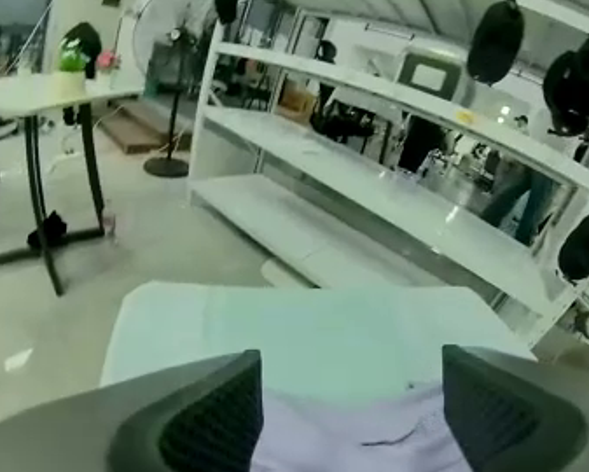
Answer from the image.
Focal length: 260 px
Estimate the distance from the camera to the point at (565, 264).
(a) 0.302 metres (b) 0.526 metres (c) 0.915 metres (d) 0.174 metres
b
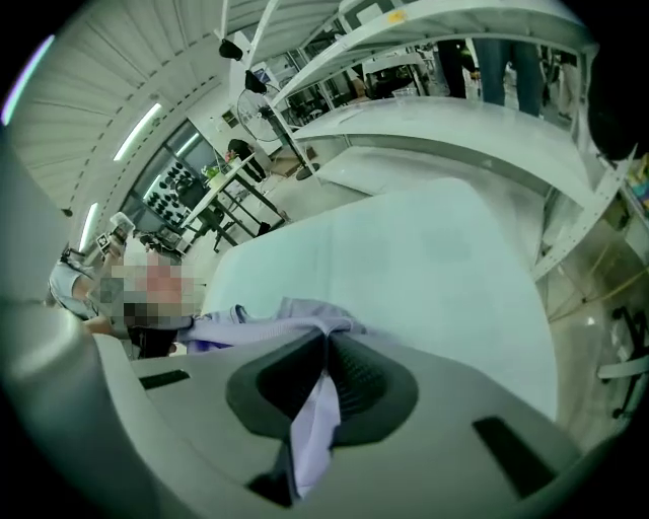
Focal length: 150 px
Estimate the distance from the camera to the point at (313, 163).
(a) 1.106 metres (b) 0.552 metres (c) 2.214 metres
c
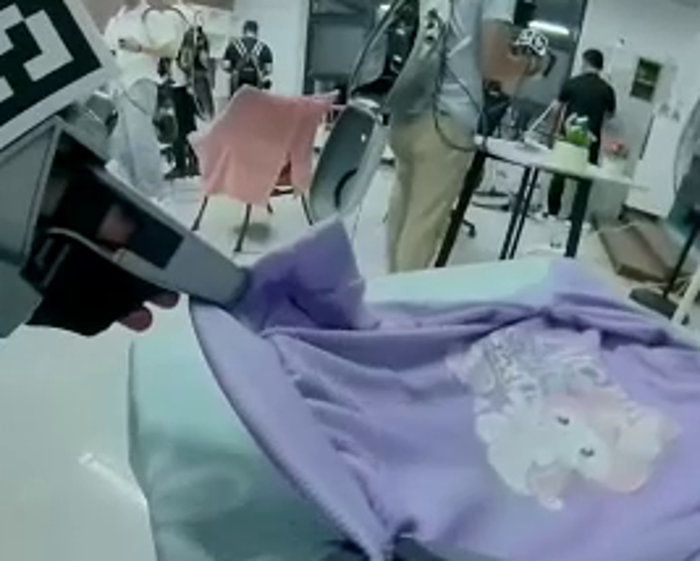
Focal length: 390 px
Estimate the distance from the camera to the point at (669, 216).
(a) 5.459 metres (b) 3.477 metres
b
